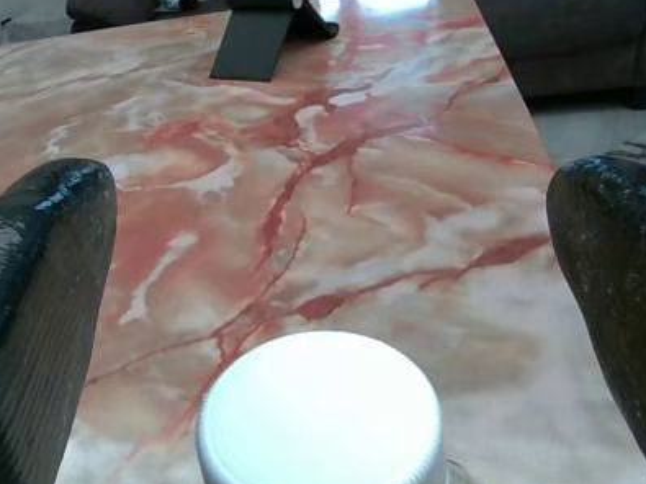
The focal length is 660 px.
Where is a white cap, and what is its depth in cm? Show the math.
Location: (319, 465)
Endpoints: (204, 472), (441, 447)
Apparent span = sqrt((441 - 204)^2 + (472 - 447)^2) = 238 px
True span: about 3.0 cm
Distance from the camera = focal length * true span / apparent span = 660 * 3.0 / 238 = 8.3 cm
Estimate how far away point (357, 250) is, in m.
0.325
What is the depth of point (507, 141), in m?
0.390
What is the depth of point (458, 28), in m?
0.573
